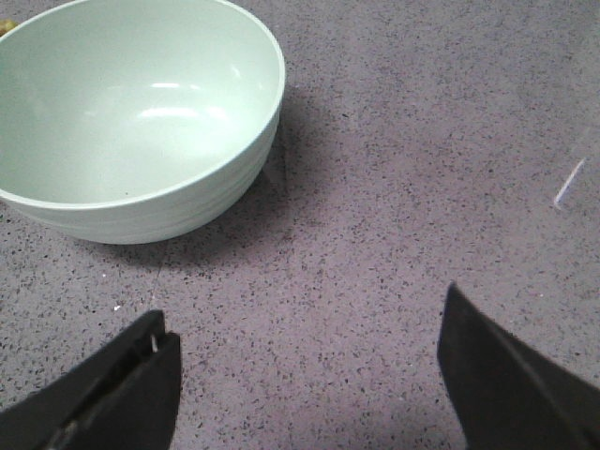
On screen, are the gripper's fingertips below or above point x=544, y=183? below
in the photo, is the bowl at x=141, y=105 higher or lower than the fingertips higher
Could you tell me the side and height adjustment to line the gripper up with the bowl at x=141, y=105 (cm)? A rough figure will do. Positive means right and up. (-13, 2)
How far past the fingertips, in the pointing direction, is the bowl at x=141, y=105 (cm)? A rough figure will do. 28
